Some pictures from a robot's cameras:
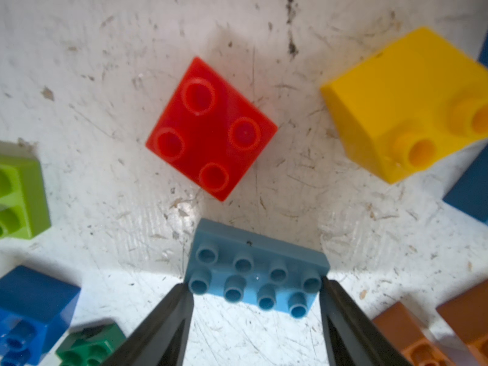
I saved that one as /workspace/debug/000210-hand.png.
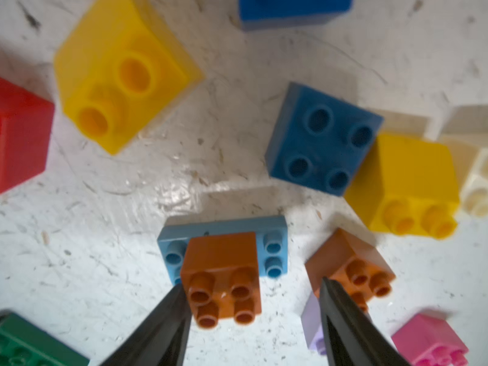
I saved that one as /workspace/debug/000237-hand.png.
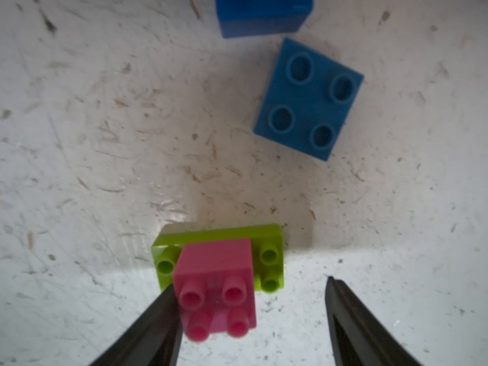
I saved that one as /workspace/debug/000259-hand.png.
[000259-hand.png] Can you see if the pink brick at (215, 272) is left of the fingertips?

yes

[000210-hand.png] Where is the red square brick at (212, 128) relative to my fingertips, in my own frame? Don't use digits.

left by one centimetre, up by seven centimetres, forward by zero centimetres

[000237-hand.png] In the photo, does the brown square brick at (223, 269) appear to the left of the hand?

yes

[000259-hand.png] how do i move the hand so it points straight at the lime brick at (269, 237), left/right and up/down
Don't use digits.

right by one centimetre, up by two centimetres

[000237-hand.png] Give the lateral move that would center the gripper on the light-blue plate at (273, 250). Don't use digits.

right by one centimetre

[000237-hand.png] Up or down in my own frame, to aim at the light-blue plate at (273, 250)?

up

